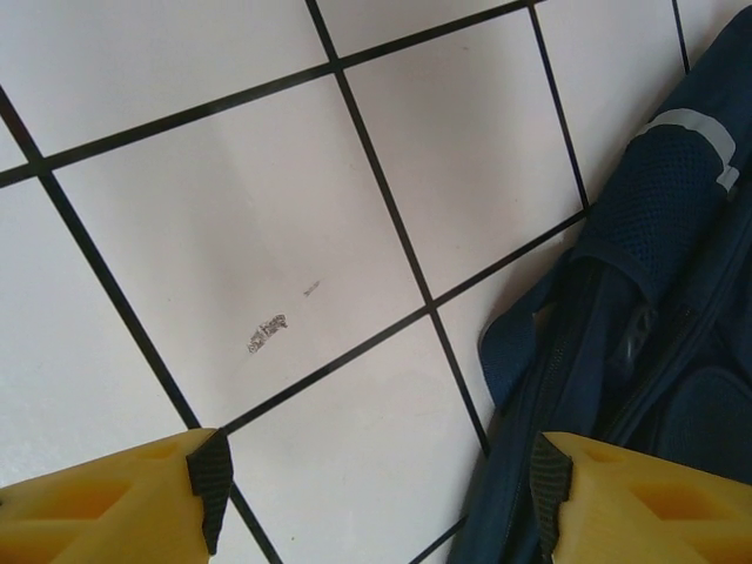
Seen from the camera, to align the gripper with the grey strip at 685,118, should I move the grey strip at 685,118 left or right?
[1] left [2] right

1

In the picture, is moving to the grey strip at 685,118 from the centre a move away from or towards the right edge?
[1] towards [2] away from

1

